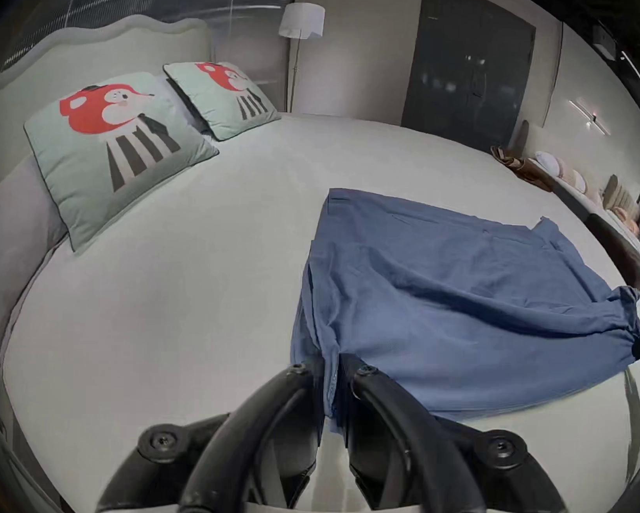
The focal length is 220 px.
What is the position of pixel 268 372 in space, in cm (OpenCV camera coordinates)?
(-4.2, 9.1, 15.8)

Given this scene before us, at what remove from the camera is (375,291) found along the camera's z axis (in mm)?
201

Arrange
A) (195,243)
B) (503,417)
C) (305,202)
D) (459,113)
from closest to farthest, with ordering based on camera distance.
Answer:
(503,417), (195,243), (305,202), (459,113)

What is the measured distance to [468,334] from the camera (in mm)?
166

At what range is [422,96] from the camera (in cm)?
191.2

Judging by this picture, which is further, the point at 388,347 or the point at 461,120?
the point at 461,120

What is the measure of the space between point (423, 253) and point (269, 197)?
24.4 cm

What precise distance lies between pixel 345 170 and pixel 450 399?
422mm

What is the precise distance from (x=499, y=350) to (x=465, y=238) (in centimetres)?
17.8

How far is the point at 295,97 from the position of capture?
2176mm

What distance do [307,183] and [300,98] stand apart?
2489 mm

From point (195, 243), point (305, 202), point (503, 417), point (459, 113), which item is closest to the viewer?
point (503, 417)

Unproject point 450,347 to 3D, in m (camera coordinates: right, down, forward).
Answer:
(0.109, 0.077, 0.156)

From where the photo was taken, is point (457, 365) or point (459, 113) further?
point (459, 113)

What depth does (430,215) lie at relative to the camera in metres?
0.319

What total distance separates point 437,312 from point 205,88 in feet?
2.904

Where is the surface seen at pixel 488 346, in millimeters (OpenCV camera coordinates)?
(154, 83, 154)

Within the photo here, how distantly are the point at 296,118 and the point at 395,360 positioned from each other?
105.0 centimetres

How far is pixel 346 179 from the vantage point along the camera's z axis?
0.403 metres

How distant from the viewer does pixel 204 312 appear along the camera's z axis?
194 millimetres

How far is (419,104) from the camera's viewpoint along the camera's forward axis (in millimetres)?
1977

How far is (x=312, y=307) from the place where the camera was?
19.4 cm
